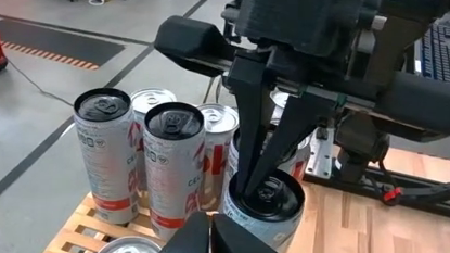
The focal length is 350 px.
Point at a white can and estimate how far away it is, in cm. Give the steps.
Location: (221, 117)
Endpoints: (218, 104), (220, 199)
Size in the image = √((220 - 218)² + (199 - 104)²) = 95 px
True size ≈ 10.9 cm
Depth = focal length · true size / size in the image = 350 · 10.9 / 95 = 40.2 cm
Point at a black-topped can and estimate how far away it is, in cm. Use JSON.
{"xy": [267, 212], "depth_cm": 23.8}
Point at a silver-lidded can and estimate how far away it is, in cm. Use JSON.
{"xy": [149, 97], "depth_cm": 39.9}
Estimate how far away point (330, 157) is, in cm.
73.7
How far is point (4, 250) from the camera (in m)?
1.541
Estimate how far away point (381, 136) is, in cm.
60.2
